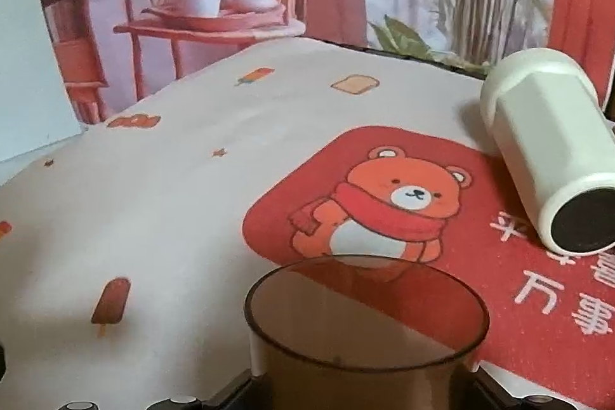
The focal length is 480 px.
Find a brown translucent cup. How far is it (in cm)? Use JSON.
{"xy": [364, 350], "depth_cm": 14.2}
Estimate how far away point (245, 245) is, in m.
0.287
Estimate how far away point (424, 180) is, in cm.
33.3
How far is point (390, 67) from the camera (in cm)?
48.6
